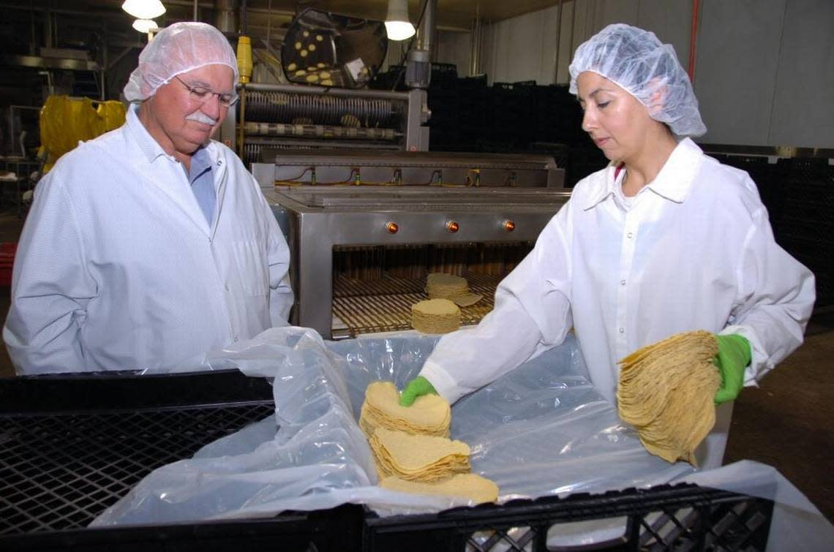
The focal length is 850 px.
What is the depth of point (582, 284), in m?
1.565
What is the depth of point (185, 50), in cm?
165.8
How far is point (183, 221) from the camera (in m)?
1.668
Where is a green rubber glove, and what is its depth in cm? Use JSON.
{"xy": [731, 365], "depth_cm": 122.0}
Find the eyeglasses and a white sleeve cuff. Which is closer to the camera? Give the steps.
Eyeglasses: pixel (208, 94), depth ≈ 166.5 cm
White sleeve cuff: pixel (756, 354), depth ≈ 129.4 cm
Comparison: 129.4 < 166.5
Answer: white sleeve cuff
